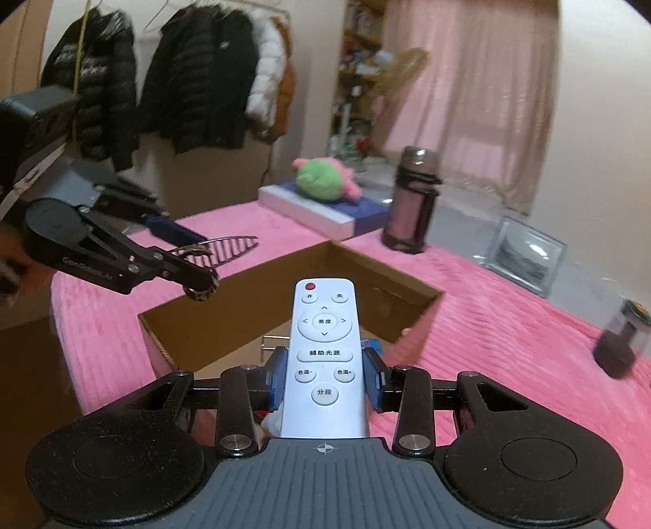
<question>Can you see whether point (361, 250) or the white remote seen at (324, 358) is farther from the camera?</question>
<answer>point (361, 250)</answer>
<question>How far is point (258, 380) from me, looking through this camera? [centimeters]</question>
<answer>about 9.3 cm</answer>
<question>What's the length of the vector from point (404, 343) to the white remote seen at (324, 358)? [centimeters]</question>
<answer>about 19.9 cm</answer>
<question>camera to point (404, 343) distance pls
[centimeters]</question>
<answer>about 30.9 cm</answer>
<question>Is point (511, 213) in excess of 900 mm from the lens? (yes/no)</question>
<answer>yes</answer>
